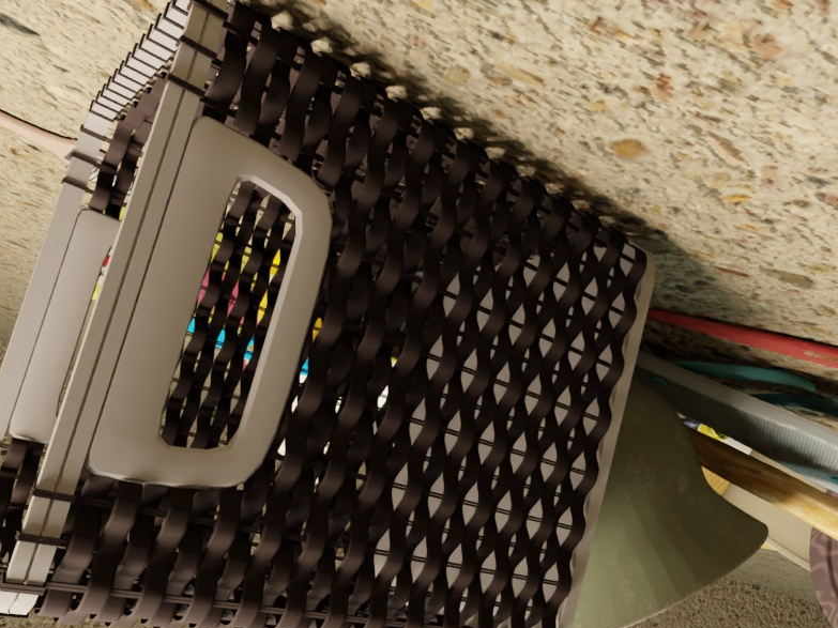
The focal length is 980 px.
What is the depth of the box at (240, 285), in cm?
82.7
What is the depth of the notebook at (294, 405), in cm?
107.6
